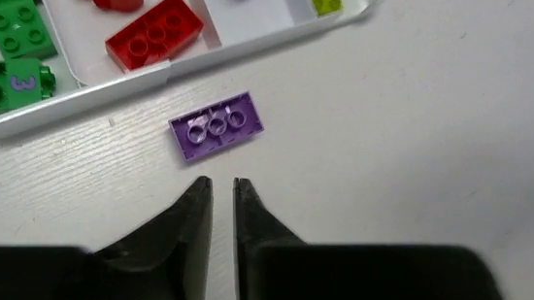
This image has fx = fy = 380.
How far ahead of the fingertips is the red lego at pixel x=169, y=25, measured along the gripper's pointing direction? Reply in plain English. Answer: About 159 mm along the axis.
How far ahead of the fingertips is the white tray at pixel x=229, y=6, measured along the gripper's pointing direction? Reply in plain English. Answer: About 201 mm along the axis.
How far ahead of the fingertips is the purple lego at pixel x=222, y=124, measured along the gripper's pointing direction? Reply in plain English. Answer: About 106 mm along the axis.
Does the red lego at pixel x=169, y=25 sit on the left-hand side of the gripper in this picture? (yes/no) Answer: Yes
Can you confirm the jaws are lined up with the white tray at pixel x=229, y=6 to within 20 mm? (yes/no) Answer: No
